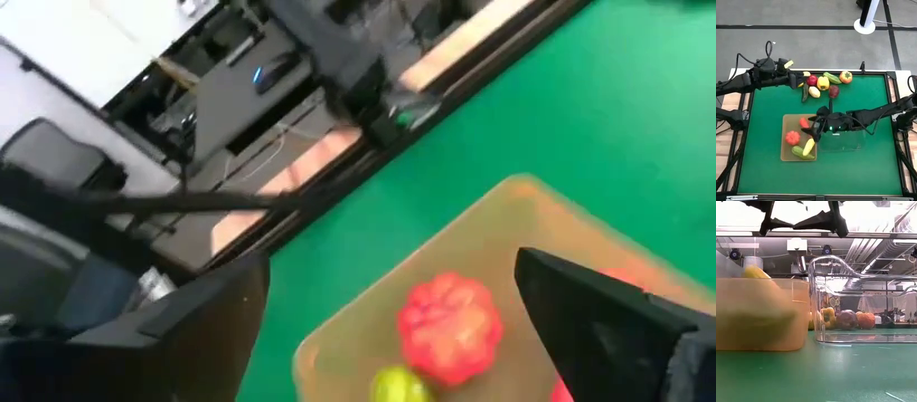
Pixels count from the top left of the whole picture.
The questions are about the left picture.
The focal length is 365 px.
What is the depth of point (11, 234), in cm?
165.8
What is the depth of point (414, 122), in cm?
51.6
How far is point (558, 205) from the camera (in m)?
0.277
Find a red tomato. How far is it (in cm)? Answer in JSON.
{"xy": [449, 323], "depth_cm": 26.9}
